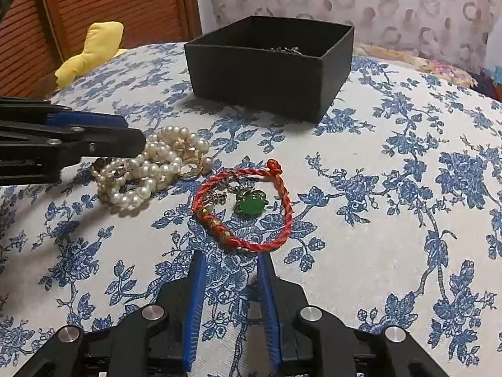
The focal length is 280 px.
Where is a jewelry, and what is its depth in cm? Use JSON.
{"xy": [174, 153], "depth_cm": 19.2}
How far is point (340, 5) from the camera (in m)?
1.554
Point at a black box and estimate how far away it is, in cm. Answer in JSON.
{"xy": [234, 67], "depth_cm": 21.4}
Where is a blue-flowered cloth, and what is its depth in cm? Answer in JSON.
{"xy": [437, 222], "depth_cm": 13.4}
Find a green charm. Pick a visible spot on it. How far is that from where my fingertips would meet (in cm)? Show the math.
Where the fingertips would meet: at (233, 268), depth: about 12.9 cm
Green charm: at (251, 201), depth: about 15.7 cm
Ahead = object depth - fingertip depth = 15.7 - 12.9 = 2.8 cm
Right of the fingertips: about 1.0 cm
Down from the fingertips: about -3.1 cm
Distance = sqrt(ahead^2 + right^2 + down^2) = sqrt(2.8^2 + 1.0^2 + (-3.1)^2) = 4.3 cm
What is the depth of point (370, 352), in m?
0.063
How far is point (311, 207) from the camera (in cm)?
15.6
